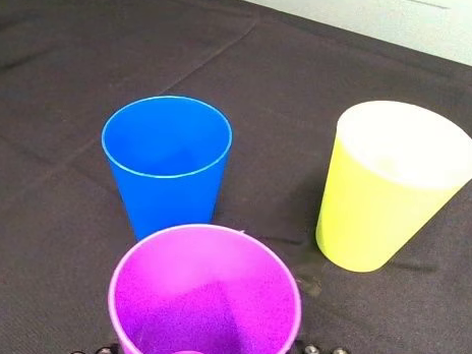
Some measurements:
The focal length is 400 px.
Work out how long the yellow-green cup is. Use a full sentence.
In real life, the yellow-green cup is about 3.5 inches long.

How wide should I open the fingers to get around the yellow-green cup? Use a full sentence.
The physical width of the yellow-green cup comes out to 2.4 inches.

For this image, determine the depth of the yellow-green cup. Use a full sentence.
The distance between the camera and the yellow-green cup comes out to 8.5 inches.

